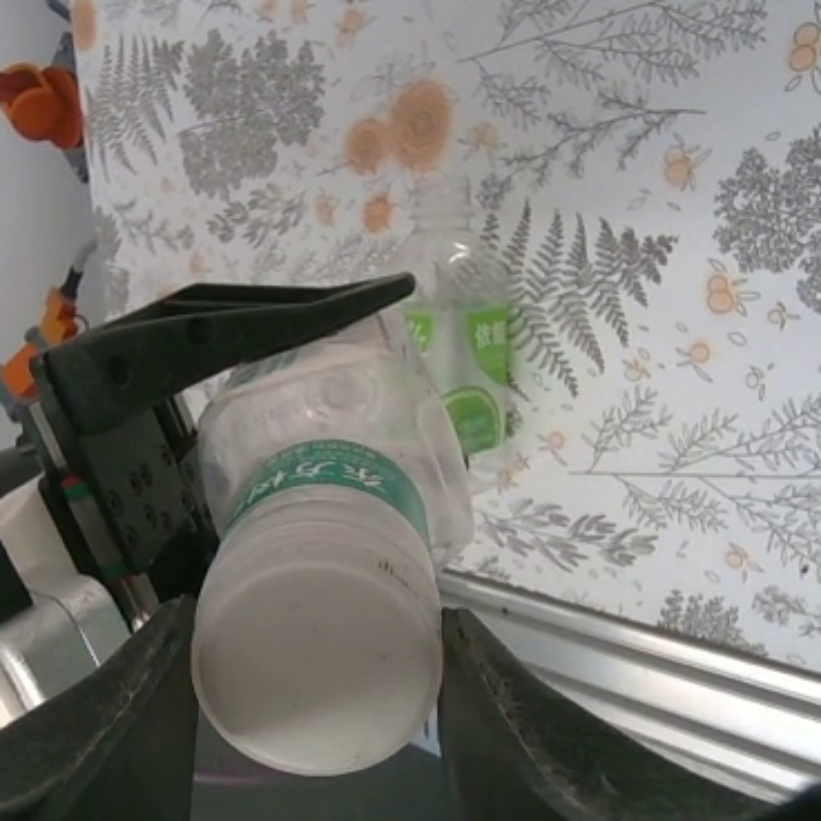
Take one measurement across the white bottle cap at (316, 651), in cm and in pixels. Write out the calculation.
True span ≈ 4.5 cm
Edge pixels: (310, 502), (321, 774)
Span in the image = sqrt((321 - 310)^2 + (774 - 502)^2) = 272 px
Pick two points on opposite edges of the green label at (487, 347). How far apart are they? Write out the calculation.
True span ≈ 3.4 cm
Edge pixels: (487, 308), (487, 375)
Span in the image = 375 - 308 = 67 px
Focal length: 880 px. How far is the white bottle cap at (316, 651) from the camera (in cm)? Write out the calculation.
Distance from the camera = focal length * true span / span in the image = 880 * 4.5 / 272 = 14.6 cm
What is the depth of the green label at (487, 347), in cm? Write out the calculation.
Distance from the camera = focal length * true span / span in the image = 880 * 3.4 / 67 = 44.7 cm
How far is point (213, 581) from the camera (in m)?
0.141
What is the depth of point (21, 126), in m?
0.759
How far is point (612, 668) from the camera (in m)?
0.471
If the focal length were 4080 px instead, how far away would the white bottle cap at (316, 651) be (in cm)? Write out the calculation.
Distance from the camera = focal length * true span / span in the image = 4080 * 4.5 / 272 = 67.5 cm
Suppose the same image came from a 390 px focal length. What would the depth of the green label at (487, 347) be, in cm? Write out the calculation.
Distance from the camera = focal length * true span / span in the image = 390 * 3.4 / 67 = 19.8 cm
